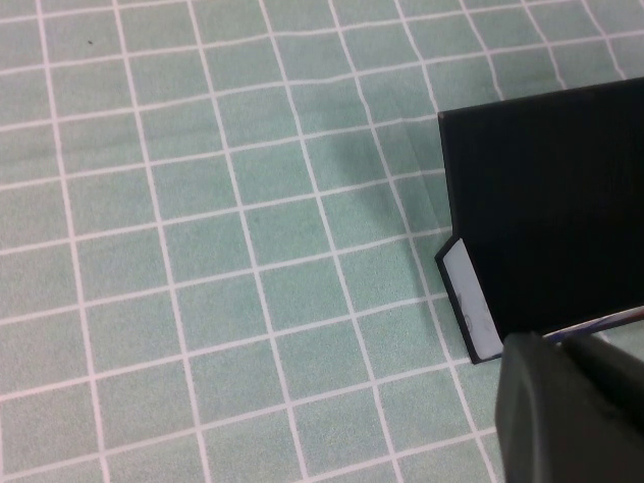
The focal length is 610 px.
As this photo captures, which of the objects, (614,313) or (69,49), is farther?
(69,49)

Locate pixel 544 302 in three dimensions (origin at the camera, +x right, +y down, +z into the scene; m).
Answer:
(0.111, 0.030, 0.309)

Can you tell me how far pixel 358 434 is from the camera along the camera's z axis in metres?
0.312

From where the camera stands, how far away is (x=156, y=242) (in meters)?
0.342

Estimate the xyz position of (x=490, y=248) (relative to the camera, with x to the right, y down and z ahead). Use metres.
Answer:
(0.086, 0.003, 0.314)

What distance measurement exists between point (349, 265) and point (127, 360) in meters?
0.128

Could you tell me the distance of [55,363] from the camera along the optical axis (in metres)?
0.311

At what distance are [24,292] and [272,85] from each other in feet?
0.619

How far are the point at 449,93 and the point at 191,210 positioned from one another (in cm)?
18.2

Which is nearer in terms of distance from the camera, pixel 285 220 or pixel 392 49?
pixel 285 220

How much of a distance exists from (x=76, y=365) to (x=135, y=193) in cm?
10.0

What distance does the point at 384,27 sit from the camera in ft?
1.367

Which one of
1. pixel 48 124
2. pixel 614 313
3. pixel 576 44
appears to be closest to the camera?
pixel 614 313

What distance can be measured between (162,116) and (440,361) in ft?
0.711

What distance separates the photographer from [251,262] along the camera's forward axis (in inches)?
13.48

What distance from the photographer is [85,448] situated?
29.7 cm

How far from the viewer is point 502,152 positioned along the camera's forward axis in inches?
12.44

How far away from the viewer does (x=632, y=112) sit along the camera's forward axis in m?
0.327

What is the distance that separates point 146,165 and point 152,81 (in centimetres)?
5.9

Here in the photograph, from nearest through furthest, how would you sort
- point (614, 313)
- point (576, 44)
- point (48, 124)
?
1. point (614, 313)
2. point (48, 124)
3. point (576, 44)

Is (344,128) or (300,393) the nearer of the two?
(300,393)

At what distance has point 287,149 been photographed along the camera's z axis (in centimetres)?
37.3

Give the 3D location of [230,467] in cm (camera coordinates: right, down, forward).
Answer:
(-4.4, 11.0, 30.0)
